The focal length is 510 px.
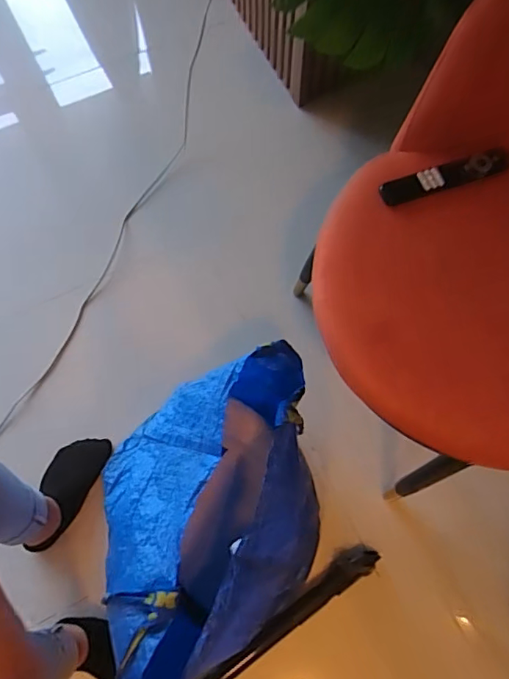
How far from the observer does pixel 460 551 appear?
916mm

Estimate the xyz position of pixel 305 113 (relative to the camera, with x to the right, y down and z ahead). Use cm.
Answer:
(13.7, -61.0, 134.3)

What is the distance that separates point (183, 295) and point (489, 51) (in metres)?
0.782

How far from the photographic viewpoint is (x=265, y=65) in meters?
1.364

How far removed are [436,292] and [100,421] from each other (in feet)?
2.327

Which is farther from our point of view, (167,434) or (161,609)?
(167,434)

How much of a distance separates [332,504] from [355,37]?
808mm

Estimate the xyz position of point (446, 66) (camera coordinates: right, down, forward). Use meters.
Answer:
(0.260, -0.369, 0.666)

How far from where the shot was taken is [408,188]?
2.375 feet

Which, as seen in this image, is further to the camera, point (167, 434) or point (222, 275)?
point (222, 275)

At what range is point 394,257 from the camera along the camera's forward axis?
70.9cm

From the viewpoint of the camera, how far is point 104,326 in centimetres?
113.9

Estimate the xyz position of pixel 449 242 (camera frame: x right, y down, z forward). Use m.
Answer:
(0.278, -0.138, 0.711)

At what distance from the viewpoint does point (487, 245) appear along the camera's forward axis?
71.6 cm

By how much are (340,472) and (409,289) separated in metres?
0.458

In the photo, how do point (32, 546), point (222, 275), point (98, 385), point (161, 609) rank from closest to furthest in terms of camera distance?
point (161, 609)
point (32, 546)
point (98, 385)
point (222, 275)

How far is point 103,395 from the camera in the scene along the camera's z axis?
1.085 meters

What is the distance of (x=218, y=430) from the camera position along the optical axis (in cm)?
76.2

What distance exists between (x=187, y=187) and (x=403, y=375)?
0.788m

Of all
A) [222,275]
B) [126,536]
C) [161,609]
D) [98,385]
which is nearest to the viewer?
[161,609]

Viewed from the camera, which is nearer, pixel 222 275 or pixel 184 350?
pixel 184 350

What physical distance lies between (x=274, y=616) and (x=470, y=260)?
0.694 m

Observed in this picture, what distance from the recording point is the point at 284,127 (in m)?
1.375
